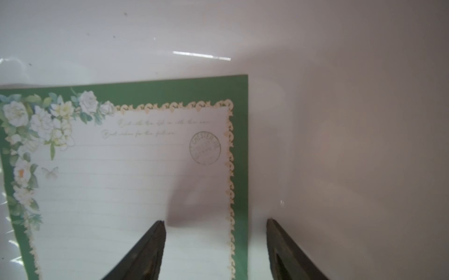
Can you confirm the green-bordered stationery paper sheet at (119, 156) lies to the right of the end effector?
Nope.
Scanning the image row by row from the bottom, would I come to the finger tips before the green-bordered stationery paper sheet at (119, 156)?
Yep.
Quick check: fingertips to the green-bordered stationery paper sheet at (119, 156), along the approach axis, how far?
0.9 inches.
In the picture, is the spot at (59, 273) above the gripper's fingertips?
Nope.
